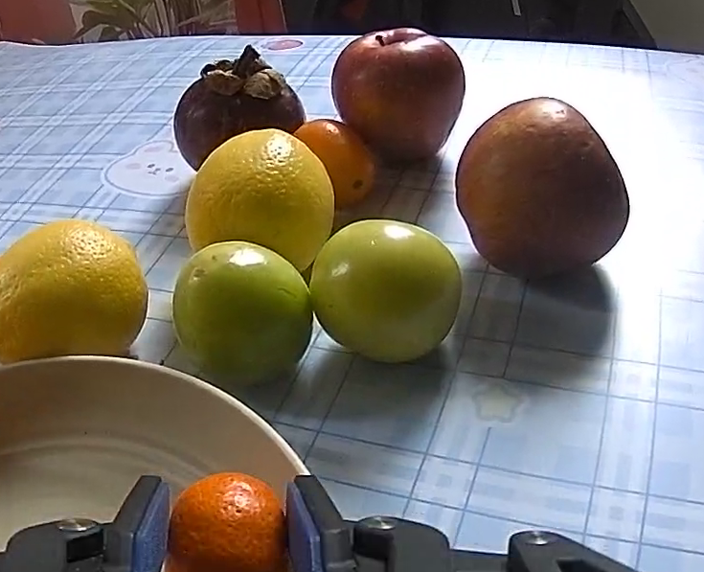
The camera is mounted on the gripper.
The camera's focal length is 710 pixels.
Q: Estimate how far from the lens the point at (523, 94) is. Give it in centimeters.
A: 38.5 cm
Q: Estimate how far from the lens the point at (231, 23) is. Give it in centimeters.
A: 118.4 cm
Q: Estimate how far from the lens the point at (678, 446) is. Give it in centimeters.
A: 20.2 cm
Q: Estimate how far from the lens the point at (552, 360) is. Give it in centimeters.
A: 23.6 cm
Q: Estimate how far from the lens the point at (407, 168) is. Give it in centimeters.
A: 33.7 cm
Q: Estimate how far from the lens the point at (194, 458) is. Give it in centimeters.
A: 19.8 cm
